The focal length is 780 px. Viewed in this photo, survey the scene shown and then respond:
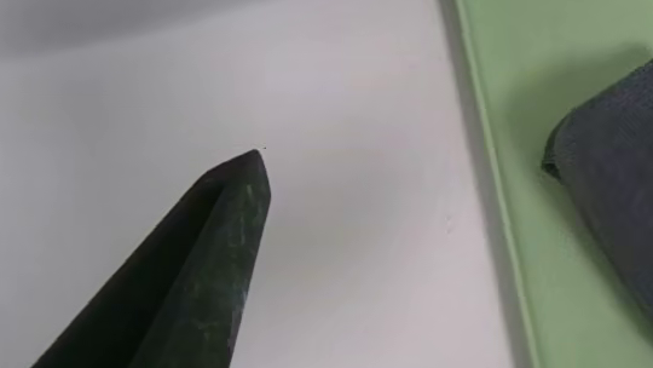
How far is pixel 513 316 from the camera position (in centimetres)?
29.5

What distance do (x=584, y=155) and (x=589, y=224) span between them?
31mm

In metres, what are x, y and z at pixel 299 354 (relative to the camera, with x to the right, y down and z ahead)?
(-0.009, 0.067, 0.312)

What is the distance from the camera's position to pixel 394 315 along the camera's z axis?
0.305 metres

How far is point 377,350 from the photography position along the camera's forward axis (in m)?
0.305

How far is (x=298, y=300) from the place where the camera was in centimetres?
31.5

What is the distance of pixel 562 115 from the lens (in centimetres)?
29.8

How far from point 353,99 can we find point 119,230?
10.7 centimetres

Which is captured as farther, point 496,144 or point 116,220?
point 116,220

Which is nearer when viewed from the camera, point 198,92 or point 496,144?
point 496,144

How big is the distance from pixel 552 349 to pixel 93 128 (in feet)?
0.673

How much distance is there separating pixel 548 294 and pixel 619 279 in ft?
0.093

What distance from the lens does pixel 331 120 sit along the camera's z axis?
1.057 feet

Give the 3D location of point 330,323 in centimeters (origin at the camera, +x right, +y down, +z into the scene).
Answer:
(0.3, 5.5, 31.1)

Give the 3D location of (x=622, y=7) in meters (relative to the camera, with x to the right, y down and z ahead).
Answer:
(0.118, -0.071, 0.298)

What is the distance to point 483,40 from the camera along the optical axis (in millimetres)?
309

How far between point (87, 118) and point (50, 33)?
0.040 m

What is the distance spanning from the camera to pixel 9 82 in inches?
14.02

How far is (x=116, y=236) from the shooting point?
33.6cm

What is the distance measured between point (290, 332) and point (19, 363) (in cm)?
10.9
